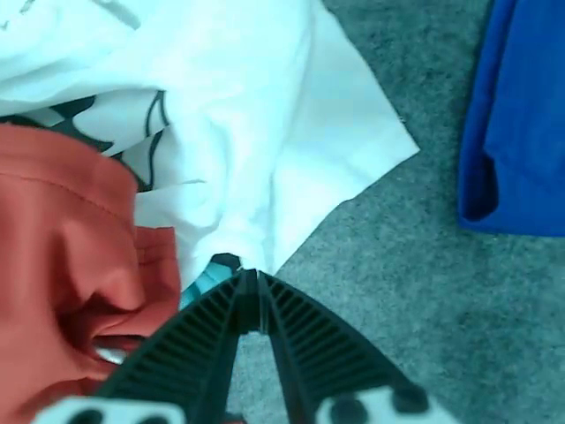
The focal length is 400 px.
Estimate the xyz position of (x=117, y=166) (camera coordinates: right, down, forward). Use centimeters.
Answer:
(-5.8, -1.7, 14.0)

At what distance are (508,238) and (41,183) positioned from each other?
0.662 ft

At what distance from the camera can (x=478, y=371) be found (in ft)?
0.71

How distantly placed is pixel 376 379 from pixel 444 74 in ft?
0.48

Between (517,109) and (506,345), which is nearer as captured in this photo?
(517,109)

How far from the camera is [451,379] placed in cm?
21.8

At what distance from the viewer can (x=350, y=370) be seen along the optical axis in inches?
3.36

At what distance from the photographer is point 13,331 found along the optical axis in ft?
0.41

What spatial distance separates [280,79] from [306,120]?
22 millimetres

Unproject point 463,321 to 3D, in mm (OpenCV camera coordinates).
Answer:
(95, 56, 209)

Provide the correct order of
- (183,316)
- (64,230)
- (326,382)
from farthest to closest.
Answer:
(64,230) > (183,316) > (326,382)

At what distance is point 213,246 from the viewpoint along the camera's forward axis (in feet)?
0.58

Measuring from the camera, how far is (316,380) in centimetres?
8.3

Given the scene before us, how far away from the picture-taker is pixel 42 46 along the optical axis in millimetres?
169

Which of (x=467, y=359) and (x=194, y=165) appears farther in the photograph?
(x=467, y=359)

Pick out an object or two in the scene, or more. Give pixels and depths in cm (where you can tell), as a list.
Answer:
- red shirt (71,238): 12.9 cm
- teal cloth (199,287)

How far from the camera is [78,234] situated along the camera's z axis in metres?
0.13

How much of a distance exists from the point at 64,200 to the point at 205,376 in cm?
7.8
